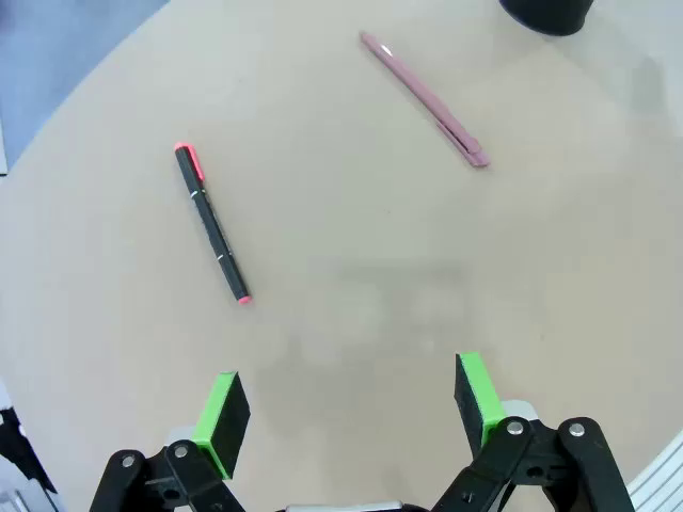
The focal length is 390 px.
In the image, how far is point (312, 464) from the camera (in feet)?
0.802

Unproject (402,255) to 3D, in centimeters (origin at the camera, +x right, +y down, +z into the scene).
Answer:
(3.8, -0.6, 25.0)

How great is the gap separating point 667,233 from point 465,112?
7.16 inches

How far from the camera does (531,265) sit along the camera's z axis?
236mm

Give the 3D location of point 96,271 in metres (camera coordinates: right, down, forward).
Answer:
(-0.214, 0.006, 0.289)

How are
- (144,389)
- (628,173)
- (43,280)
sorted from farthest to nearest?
(43,280)
(144,389)
(628,173)

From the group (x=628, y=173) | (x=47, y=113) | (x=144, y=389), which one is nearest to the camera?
(x=628, y=173)

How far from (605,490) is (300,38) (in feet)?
1.100

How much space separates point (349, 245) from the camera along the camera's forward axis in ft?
0.842

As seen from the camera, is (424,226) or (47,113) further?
(47,113)

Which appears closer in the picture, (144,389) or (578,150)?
(578,150)

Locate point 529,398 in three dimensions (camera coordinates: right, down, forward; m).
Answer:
(0.124, 0.089, 0.227)

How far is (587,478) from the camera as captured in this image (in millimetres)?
67

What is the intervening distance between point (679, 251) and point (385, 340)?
0.238 m

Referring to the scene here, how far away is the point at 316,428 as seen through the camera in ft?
0.810

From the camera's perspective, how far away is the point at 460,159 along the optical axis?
9.87 inches

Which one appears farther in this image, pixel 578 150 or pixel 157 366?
pixel 157 366

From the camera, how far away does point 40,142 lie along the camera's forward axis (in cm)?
32.4

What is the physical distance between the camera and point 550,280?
0.764ft

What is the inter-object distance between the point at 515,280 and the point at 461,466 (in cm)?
13.1

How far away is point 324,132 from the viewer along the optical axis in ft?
0.878

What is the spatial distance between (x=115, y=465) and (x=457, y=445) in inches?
8.42

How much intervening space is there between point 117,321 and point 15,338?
0.171 metres
